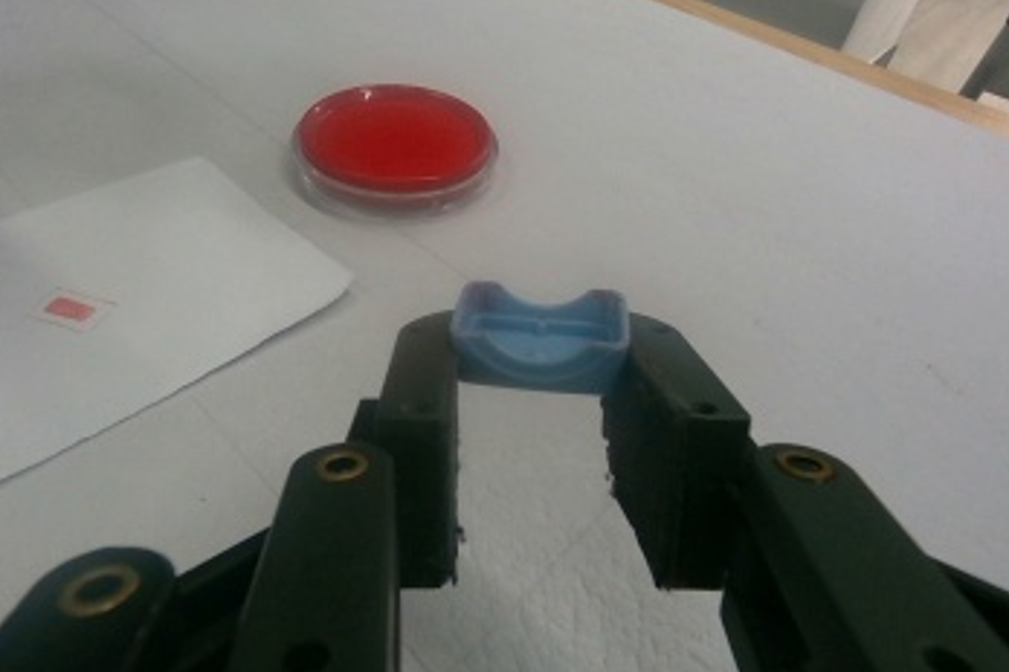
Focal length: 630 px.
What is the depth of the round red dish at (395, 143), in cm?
24.0
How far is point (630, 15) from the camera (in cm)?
39.6
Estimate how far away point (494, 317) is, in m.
0.084
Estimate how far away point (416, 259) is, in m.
0.218
